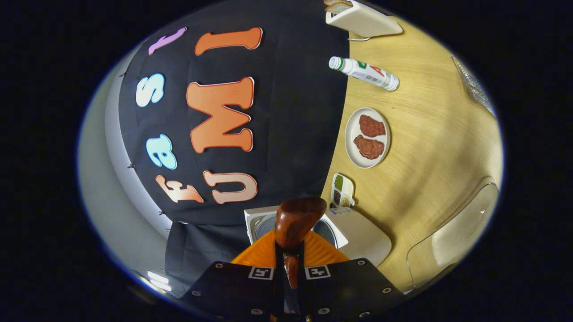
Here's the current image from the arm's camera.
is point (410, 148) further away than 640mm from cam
No
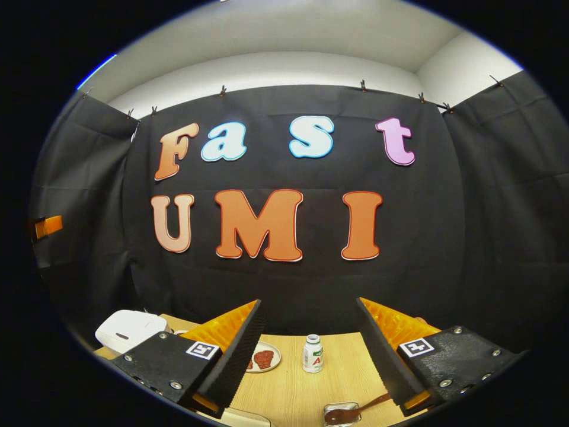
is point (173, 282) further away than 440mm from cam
Yes
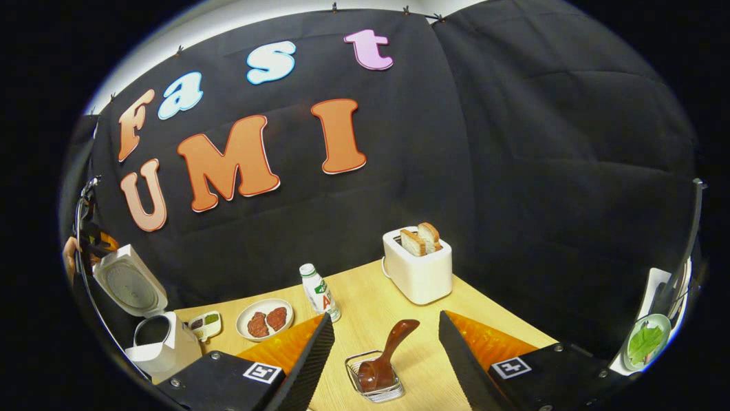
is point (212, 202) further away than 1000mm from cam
No
